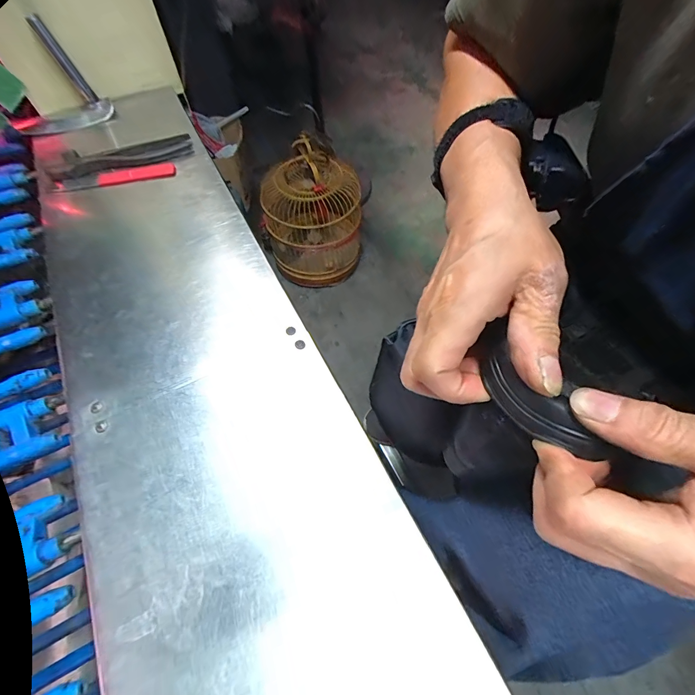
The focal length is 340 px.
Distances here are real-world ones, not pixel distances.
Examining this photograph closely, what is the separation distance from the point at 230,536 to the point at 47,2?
0.764m

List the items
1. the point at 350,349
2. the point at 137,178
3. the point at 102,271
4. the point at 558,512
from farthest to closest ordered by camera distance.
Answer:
the point at 350,349 → the point at 137,178 → the point at 102,271 → the point at 558,512

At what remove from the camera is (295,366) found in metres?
0.343

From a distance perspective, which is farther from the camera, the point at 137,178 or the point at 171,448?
the point at 137,178

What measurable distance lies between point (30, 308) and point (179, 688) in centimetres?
43.1

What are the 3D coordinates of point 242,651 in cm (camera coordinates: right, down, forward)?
(-7.0, 20.2, 23.0)

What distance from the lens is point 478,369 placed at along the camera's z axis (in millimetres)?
193

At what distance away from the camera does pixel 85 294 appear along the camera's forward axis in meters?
0.387

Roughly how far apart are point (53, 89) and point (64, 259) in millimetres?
315

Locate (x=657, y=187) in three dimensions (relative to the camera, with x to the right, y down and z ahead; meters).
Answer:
(0.160, -0.083, 0.177)

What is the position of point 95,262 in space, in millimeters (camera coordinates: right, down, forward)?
(-300, -102, 411)

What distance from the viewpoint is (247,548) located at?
0.264 m

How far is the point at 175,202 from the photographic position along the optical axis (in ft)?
1.509

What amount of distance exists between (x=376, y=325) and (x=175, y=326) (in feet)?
3.040

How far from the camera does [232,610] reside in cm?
24.2

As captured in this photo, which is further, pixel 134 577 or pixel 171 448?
pixel 171 448

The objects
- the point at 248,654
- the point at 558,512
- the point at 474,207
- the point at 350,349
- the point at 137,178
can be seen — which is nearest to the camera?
the point at 558,512

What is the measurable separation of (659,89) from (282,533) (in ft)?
1.194

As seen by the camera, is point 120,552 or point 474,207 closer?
point 474,207

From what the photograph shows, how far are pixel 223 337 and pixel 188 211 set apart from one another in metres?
0.214

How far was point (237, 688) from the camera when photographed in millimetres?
221

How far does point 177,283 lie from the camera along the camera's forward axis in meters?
0.390

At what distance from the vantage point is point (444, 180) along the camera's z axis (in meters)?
0.257
